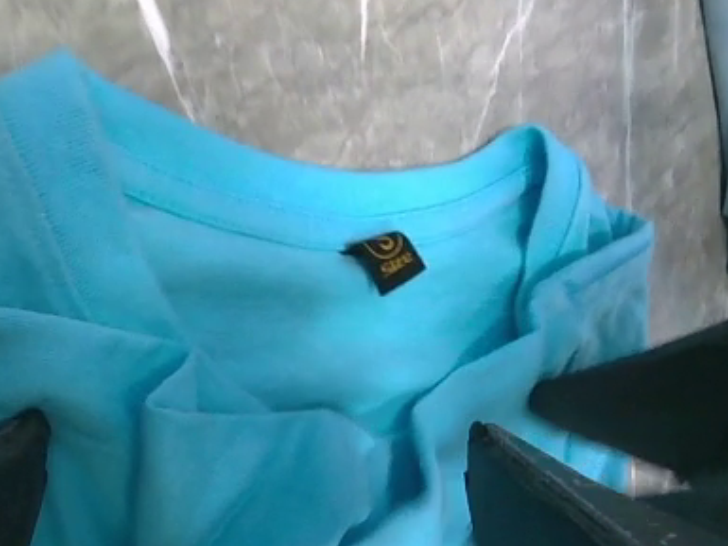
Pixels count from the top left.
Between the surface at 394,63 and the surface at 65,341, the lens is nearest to the surface at 65,341.
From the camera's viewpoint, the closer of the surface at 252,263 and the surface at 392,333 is the surface at 252,263.
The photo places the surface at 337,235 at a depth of 20 cm.
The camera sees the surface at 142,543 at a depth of 15 cm.
